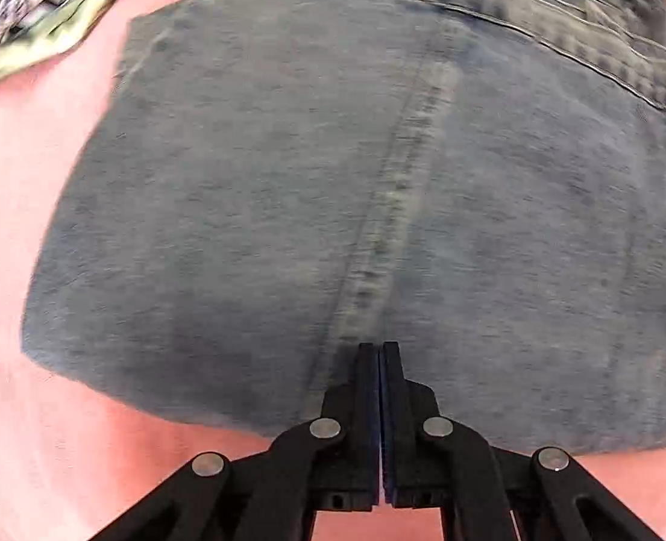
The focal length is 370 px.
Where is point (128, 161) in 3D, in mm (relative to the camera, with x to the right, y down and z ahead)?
(-100, -51, 155)

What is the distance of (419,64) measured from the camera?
16.1cm

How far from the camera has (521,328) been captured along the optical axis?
13.3cm

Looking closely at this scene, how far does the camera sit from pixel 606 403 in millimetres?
126

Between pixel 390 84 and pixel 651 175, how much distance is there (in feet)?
0.516

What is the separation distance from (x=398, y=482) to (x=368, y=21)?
197 millimetres

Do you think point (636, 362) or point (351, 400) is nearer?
point (351, 400)

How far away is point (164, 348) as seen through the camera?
0.137 m

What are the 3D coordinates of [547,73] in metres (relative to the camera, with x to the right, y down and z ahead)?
(0.117, -0.110, 0.160)

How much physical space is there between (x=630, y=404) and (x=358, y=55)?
0.708ft

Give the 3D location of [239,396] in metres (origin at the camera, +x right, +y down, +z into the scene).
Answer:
(-0.036, 0.048, 0.134)

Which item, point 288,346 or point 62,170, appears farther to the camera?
point 62,170

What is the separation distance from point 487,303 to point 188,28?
0.682 feet

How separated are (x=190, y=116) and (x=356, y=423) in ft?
0.479

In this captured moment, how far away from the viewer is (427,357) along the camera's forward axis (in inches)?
5.09

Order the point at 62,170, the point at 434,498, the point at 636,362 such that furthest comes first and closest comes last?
1. the point at 62,170
2. the point at 636,362
3. the point at 434,498

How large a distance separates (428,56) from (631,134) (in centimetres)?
12.8

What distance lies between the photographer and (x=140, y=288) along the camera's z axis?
14.2 cm

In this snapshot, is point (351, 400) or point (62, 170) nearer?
point (351, 400)

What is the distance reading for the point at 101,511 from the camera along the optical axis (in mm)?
135

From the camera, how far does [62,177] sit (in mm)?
171

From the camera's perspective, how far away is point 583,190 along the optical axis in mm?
145

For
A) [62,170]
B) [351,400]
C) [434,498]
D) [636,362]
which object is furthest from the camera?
[62,170]
